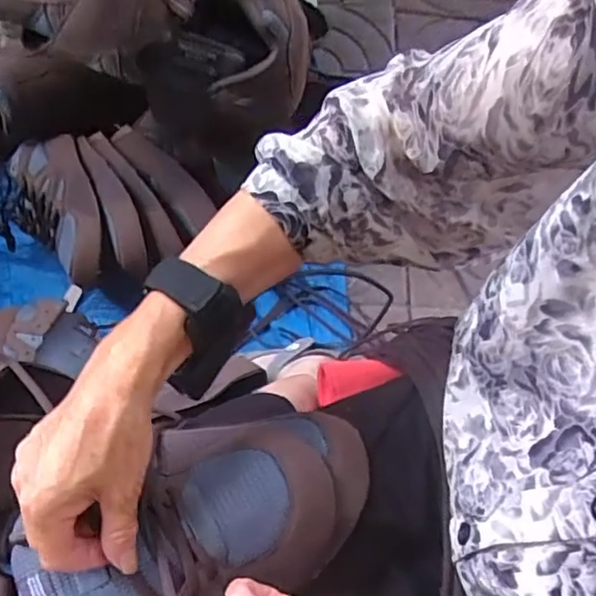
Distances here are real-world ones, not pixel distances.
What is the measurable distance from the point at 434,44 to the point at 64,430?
879 millimetres

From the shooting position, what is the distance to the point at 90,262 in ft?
2.267

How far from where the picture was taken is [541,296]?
287 mm

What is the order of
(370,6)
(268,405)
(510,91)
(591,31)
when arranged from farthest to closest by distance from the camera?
(370,6) → (268,405) → (510,91) → (591,31)

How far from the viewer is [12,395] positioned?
0.487m

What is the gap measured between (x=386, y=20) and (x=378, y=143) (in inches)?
27.66

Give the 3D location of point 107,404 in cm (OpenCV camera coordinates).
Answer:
(-9.7, 5.4, 29.7)

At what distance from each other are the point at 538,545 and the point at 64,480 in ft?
0.751

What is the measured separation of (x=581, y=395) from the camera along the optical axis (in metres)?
0.290

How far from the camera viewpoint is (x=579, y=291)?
276 millimetres

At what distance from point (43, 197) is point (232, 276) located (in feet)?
1.551

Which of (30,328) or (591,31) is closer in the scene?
(591,31)

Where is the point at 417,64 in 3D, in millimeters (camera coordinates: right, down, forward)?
(61, -121, 330)

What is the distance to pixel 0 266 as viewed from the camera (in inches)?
32.47

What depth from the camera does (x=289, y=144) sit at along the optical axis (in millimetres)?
340

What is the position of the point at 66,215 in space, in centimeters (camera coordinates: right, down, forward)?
(-27.5, -9.7, 70.5)

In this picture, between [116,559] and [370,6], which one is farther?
[370,6]

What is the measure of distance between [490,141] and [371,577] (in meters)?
0.293

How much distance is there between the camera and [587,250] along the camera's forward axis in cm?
26.1

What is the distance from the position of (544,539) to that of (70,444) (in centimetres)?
23.1

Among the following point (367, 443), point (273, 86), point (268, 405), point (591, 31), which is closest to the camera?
point (591, 31)

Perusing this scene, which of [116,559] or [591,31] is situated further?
[116,559]

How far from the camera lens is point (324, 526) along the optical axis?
1.171 ft
